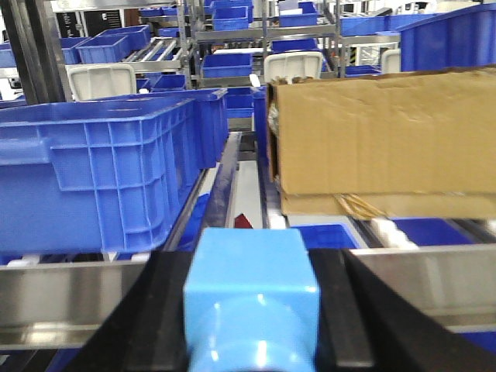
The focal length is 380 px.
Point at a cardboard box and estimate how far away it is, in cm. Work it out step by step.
Position in the image: (387, 139)
Endpoints: (381, 77), (381, 215)
Size in pixels = 215 − 77 = 138 px
Real size ≈ 19.1 cm
Distance from the camera = focal length × real size / size in pixels = 380 × 19.1 / 138 = 52.6 cm
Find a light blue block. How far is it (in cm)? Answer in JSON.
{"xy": [253, 302], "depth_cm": 8.6}
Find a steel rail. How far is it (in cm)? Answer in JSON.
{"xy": [77, 297], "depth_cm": 41.9}
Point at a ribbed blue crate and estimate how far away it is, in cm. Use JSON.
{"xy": [100, 187], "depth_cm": 45.5}
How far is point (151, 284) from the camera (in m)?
0.095
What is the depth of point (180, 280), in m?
0.095
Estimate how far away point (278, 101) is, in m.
0.506
